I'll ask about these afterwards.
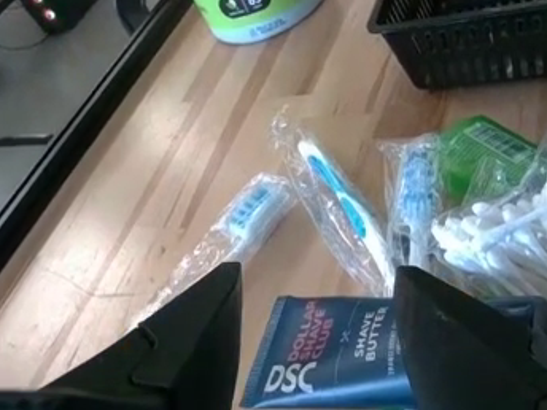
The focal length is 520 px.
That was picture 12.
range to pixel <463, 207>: 16.4 cm
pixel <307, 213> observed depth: 27.0 cm
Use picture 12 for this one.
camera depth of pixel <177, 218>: 31.4 cm
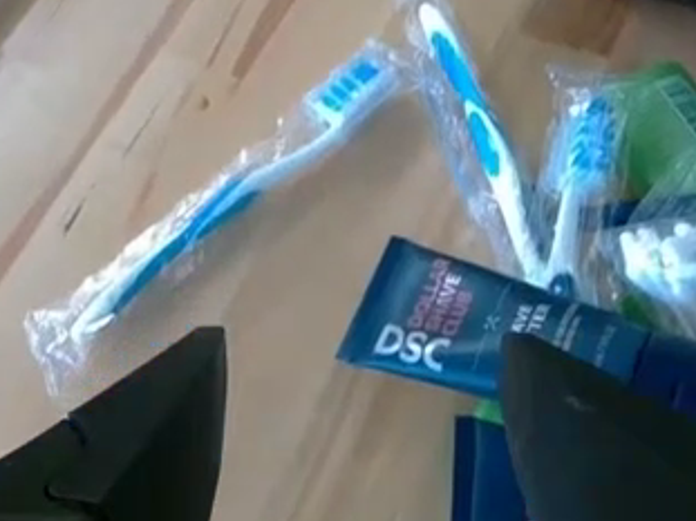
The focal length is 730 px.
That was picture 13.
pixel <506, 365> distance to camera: 10.4 cm
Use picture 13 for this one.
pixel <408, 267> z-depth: 23.8 cm
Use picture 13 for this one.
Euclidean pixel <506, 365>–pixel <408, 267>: 13.4 cm
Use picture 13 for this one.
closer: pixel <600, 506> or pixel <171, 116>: Pixel <600, 506>
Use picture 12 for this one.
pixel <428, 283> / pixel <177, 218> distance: 23.6 cm
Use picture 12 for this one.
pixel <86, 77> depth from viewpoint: 266.4 cm
